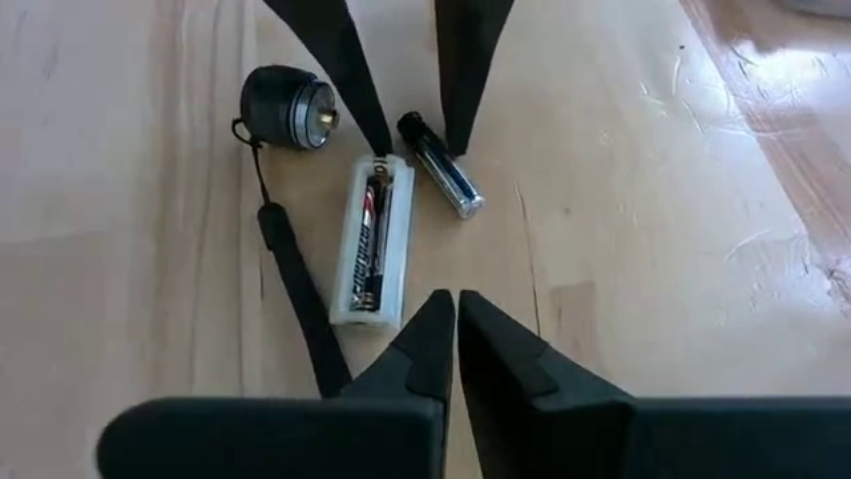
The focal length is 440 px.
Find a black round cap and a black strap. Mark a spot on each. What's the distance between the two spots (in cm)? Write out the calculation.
Black round cap: at (283, 108), depth ≈ 14.4 cm
Black strap: at (299, 293), depth ≈ 13.8 cm
Difference across the image ≈ 6.1 cm
Depth difference = 14.4 - 13.8 = 0.6 cm
Total distance = sqrt(difference across the image^2 + depth difference^2) = sqrt(6.1^2 + 0.6^2) = 6.1 cm
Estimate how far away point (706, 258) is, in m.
0.141
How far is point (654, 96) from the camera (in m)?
0.170
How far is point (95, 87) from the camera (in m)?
0.179
